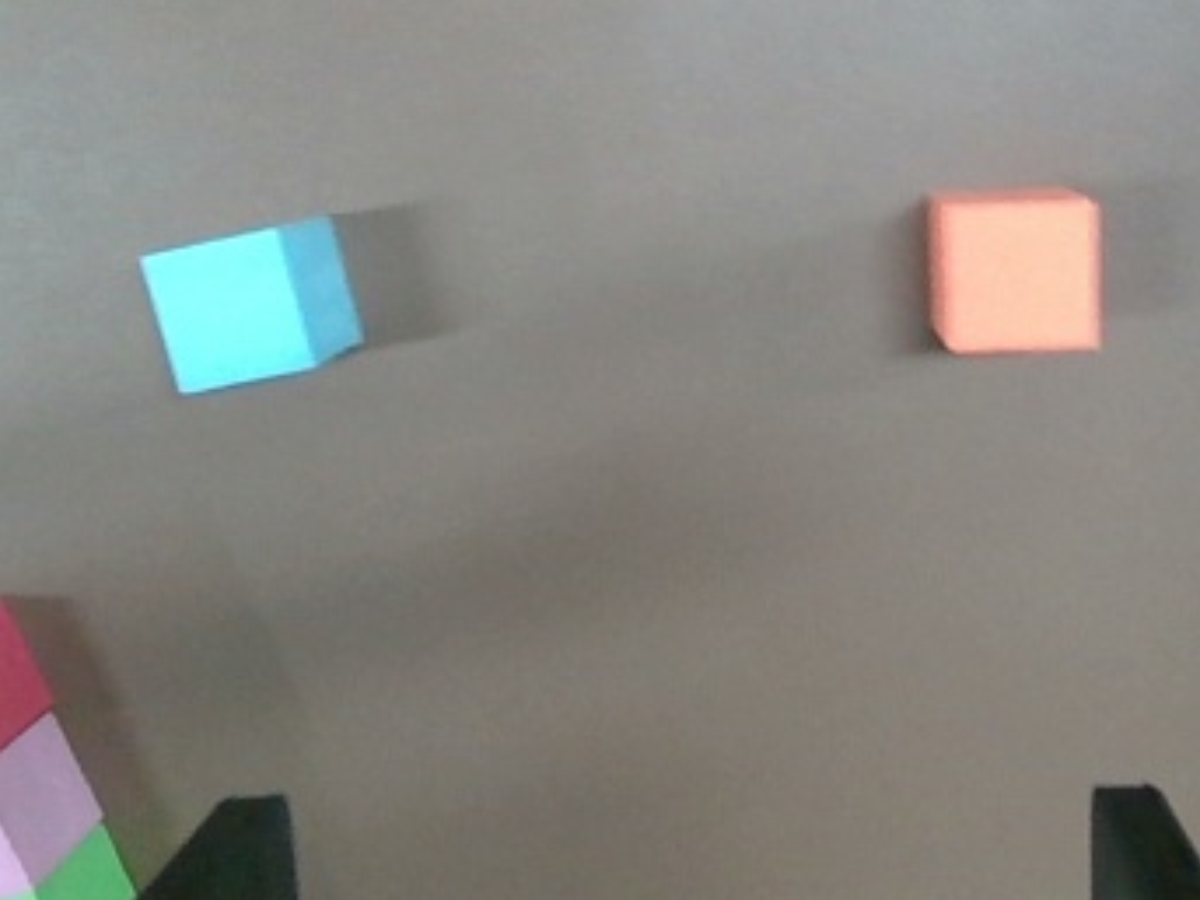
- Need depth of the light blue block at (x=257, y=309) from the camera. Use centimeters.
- 54.3 cm.
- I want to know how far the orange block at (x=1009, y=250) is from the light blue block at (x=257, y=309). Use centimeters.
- 30.2 cm.
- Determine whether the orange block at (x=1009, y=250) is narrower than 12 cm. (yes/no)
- Yes.
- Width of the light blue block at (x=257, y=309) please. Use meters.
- 0.076 m.
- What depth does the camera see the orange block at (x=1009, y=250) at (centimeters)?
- 53.3 cm.
